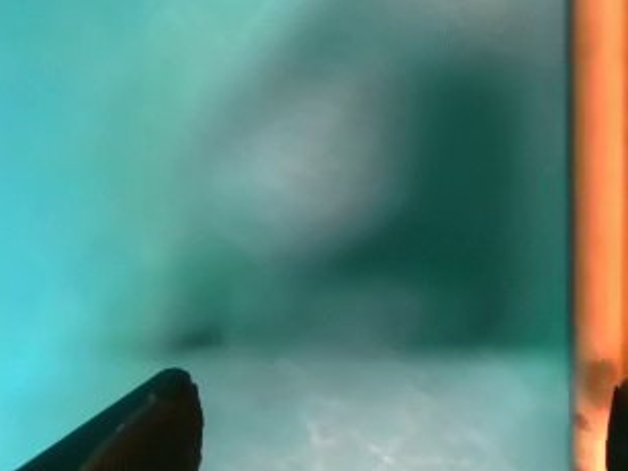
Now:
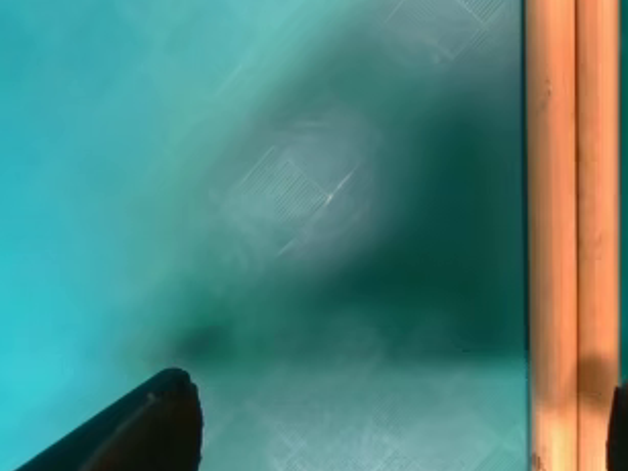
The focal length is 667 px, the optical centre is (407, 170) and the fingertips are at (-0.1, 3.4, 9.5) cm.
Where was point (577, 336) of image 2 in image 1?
[625, 290]
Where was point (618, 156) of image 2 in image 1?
out of view
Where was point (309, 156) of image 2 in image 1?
[320, 118]
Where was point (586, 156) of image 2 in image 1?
out of view
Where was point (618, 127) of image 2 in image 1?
out of view
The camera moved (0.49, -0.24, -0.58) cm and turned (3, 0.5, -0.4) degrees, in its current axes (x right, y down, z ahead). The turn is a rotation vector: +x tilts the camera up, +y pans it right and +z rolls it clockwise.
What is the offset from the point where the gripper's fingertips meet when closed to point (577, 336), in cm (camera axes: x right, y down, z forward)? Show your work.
Match in image 1: (625, 290)
Lens distortion: small
Without the rotation = (625, 290) rotated by (-3, -0.5, 0.4) degrees = (620, 328)
Parallax in x = 620 − 577 = 43 px
Pixels from centre = 620 − 407 = 213 px
Depth = (focal length × move right − pixels from centre × move ahead) ÷ parallax = (667 × 0.49 − 213 × (-0.58)) ÷ 43 = (326.83 − (-123.54)) ÷ 43 = 450.37 ÷ 43 = 10.5 cm
Right of the camera = (x − centre x) × depth ÷ focal length = (577 − 407) × 10.5 ÷ 667 = 2.7 cm
Down from the camera = (y − centre y) × depth ÷ focal length = (336 − 170) × 10.5 ÷ 667 = 2.6 cm
Offset = (right, down, depth) − fingertips = (2.7, 2.6, 10.5) − (-0.1, 3.4, 9.5) = (2.8, -0.8, 1.0) cm
Between the fingers? maybe
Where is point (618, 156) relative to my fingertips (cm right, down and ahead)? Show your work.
Match in image 1: out of view, so can't triangulate
Estimated depth ≈ 10.5 cm
Right of the camera = (x − centre x) × depth ÷ focal length = (618 − 407) × 10.5 ÷ 667 = 3.3 cm
Down from the camera = (y − centre y) × depth ÷ focal length = (156 − 170) × 10.5 ÷ 667 = -0.2 cm
Offset = (right, down, depth) − fingertips = (3.3, -0.2, 10.5) − (-0.1, 3.4, 9.5) = (3.4, -3.6, 1.0) cm
Between the fingers? no
